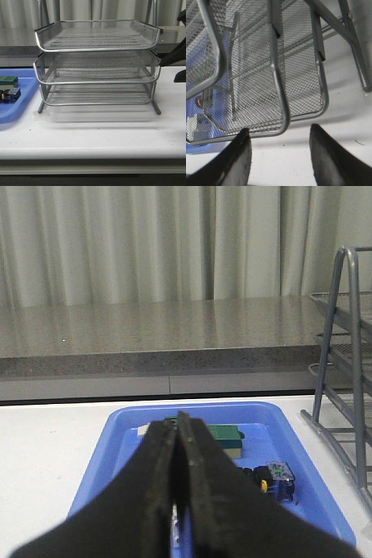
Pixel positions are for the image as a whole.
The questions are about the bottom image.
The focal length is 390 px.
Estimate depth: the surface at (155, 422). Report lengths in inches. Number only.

4.6

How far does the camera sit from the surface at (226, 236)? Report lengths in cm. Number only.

118.0

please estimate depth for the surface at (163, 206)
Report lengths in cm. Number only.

115.1

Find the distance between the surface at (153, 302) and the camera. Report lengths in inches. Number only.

48.6

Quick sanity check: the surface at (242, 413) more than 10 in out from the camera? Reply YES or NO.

YES.

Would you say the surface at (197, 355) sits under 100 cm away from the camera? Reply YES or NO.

YES.

